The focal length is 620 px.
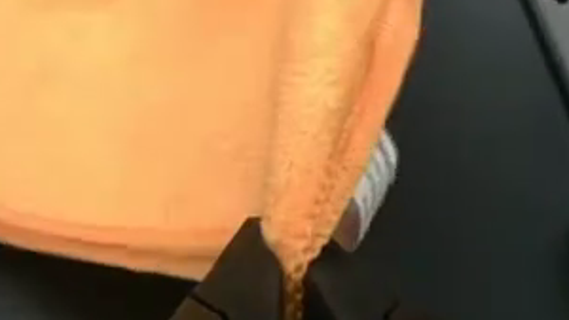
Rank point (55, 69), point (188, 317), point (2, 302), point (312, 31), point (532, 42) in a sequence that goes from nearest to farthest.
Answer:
point (188, 317), point (312, 31), point (2, 302), point (55, 69), point (532, 42)

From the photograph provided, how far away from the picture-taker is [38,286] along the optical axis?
0.23 metres

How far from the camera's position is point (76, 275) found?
0.23 metres

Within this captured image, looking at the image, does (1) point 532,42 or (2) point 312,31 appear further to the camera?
(1) point 532,42

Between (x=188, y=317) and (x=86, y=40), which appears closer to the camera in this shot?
(x=188, y=317)

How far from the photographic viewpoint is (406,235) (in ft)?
0.89

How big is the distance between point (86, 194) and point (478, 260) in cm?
16.6

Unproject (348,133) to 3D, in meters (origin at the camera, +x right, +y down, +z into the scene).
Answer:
(0.011, -0.005, 0.116)

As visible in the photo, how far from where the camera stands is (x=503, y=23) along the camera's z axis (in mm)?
365

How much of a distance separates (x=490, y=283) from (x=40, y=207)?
185mm

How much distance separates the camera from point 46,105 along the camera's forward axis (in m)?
0.25

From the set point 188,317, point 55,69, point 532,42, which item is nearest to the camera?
point 188,317

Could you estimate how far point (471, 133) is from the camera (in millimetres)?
313

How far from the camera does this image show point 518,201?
0.29 m

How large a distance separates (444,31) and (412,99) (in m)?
0.06

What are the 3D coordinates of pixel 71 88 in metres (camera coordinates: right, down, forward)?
(-0.091, -0.031, 0.253)

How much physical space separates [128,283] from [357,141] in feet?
0.49

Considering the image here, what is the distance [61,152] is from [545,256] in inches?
8.30

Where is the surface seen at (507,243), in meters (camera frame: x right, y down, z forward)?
(0.096, 0.036, 0.280)

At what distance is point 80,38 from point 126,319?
0.413 feet

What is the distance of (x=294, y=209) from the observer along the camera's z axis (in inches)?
3.99

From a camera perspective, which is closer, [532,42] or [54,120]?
[54,120]

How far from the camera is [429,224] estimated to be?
0.909ft
